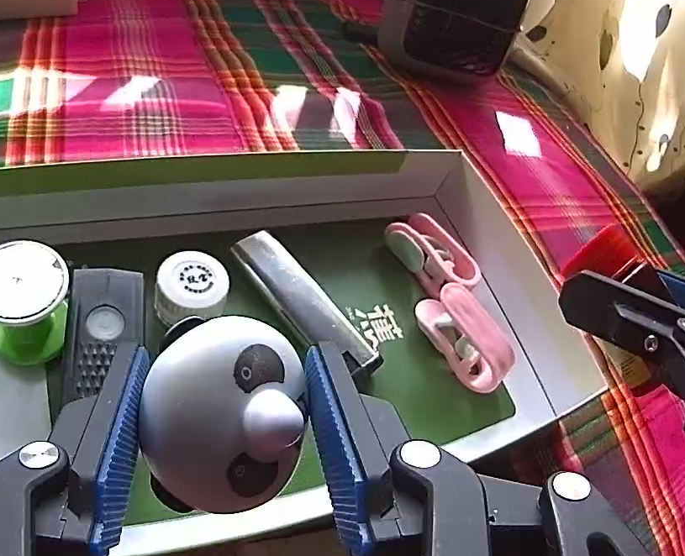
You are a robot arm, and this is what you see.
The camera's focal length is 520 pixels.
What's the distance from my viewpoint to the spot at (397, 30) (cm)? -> 37.1 cm
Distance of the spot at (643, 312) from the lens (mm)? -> 149 mm
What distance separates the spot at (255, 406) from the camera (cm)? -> 10.2 cm
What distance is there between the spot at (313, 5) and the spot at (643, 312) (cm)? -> 41.2 cm
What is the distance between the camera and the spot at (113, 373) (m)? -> 0.099 m
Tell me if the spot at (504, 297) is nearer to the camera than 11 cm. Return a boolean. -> False
